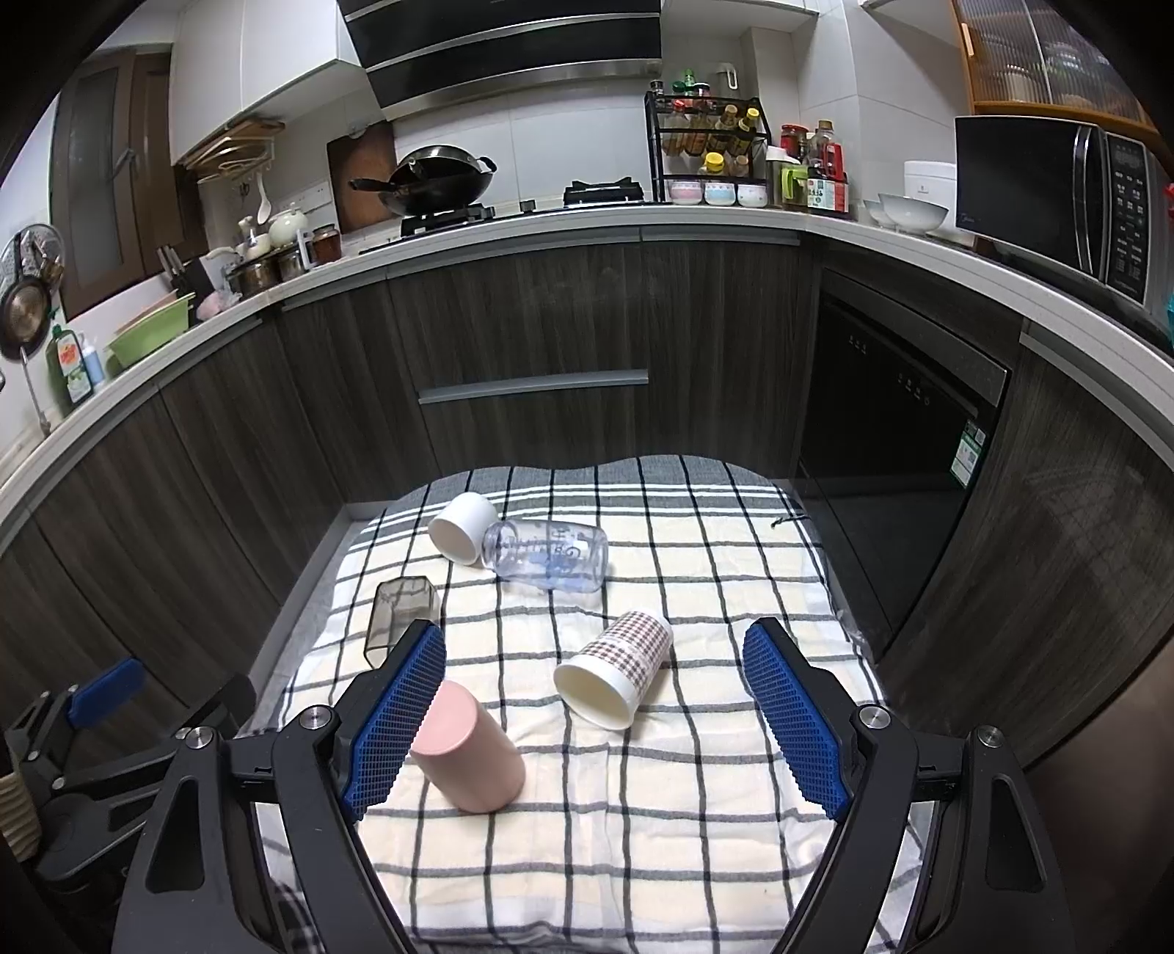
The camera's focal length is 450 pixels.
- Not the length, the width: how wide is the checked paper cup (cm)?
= 6.1
